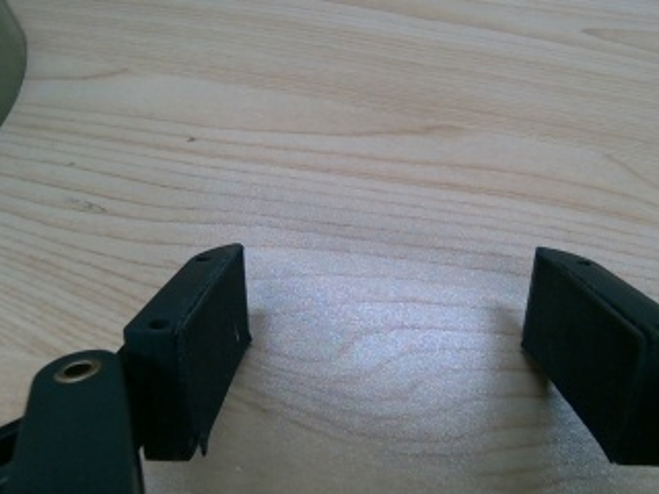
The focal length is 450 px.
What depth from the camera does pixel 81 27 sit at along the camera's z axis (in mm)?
170

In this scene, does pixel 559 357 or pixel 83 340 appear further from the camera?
pixel 83 340

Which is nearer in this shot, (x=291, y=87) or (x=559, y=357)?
(x=559, y=357)

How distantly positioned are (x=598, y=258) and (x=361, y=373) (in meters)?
0.071

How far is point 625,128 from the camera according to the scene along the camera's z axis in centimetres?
13.9

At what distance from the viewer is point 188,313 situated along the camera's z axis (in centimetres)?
6.8

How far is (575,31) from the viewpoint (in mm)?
163

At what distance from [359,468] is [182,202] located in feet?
0.278

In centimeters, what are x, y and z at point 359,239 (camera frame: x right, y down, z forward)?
(0.8, -0.2, 12.2)

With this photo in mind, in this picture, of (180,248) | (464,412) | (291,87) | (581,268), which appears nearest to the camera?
(581,268)

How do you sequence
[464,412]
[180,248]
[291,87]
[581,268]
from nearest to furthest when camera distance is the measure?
[581,268] → [464,412] → [180,248] → [291,87]

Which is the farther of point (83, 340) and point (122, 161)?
point (122, 161)

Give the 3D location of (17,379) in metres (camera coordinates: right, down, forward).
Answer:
(-0.073, 0.031, 0.107)

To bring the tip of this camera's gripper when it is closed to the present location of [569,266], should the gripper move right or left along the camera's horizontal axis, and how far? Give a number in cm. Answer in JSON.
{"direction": "right", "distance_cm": 3.0}

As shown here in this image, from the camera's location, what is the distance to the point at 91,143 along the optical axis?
5.59 inches

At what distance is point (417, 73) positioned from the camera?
15.4cm

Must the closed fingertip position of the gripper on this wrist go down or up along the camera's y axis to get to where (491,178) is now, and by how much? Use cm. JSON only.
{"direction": "up", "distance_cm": 2.7}

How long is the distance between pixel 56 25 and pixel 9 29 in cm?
2.0

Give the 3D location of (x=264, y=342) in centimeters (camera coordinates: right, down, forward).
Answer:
(-1.6, 2.3, 10.9)

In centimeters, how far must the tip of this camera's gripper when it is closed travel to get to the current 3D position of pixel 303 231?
2.6

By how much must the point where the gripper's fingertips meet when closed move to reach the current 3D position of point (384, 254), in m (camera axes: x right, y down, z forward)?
(0.001, -0.005, 0.008)

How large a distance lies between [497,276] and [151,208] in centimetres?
9.7

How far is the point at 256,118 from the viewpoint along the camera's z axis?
145 mm

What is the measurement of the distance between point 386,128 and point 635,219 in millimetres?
77

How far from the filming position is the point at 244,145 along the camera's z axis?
14.0cm

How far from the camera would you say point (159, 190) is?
5.21 inches

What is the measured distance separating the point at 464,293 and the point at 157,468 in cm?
7.8
